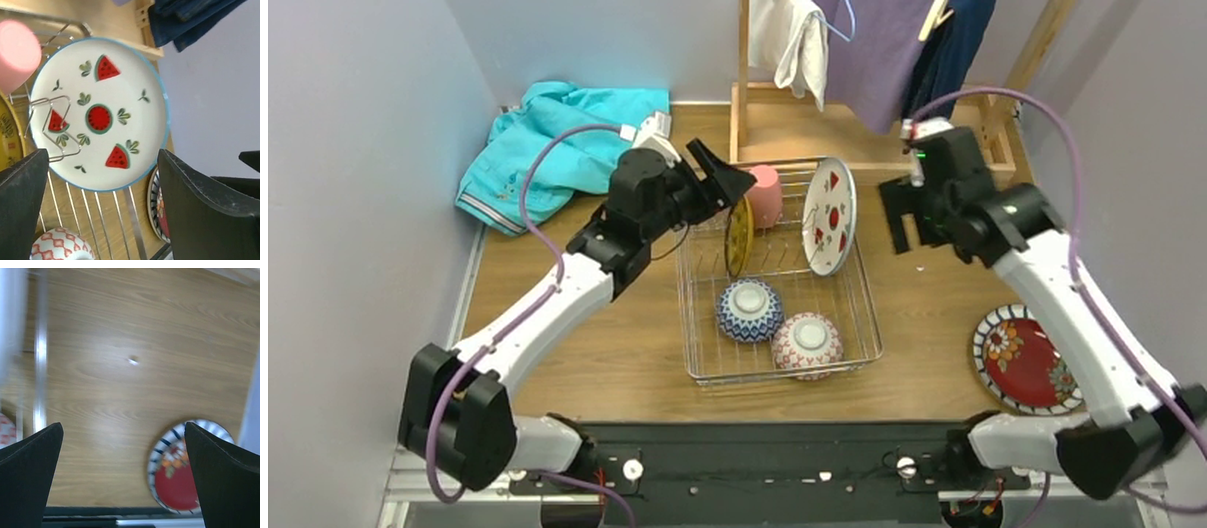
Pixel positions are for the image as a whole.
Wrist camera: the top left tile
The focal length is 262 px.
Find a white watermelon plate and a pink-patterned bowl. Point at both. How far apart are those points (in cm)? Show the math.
White watermelon plate: at (99, 116), depth ≈ 35.8 cm
Pink-patterned bowl: at (59, 255), depth ≈ 32.9 cm
Gap in the image plane ≈ 18.4 cm
Depth gap = 35.8 - 32.9 = 2.9 cm
Straight-line distance = √(gap in the image plane² + depth gap²) = √(18.4² + 2.9²) = 18.6 cm
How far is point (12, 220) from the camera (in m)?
0.099
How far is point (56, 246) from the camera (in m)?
0.336
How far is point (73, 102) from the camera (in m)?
0.370
